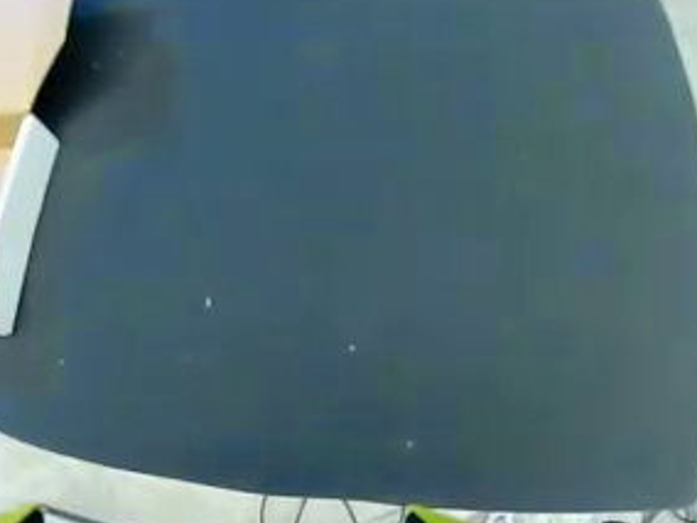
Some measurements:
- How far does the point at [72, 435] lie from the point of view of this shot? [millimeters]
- It's roughly 265 mm from the lens.
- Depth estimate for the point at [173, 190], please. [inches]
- The depth is 11.9 in.
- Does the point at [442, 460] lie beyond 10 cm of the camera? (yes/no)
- Yes
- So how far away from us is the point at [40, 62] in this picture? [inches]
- About 10.6 in from the camera.
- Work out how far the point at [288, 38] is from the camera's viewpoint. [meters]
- Roughly 0.332 m.
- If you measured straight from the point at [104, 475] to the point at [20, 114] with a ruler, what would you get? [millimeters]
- Looks like 924 mm.
